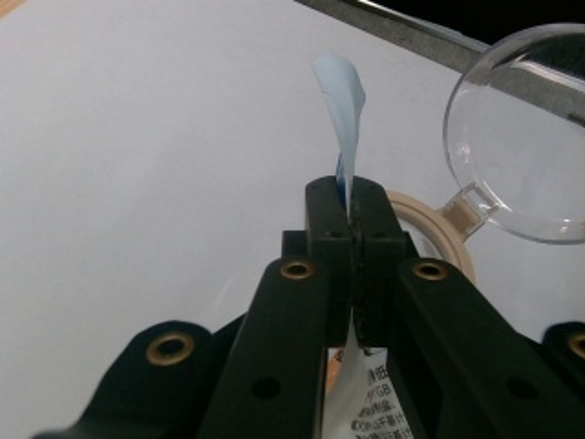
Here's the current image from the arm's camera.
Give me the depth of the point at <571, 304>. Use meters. 0.274 meters
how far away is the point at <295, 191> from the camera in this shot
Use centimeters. 29.0 centimeters
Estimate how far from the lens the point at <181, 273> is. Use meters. 0.253 meters
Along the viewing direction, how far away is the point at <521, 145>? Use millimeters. 335 millimeters
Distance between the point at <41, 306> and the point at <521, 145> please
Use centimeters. 37.8 centimeters
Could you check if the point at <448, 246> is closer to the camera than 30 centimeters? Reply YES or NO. YES
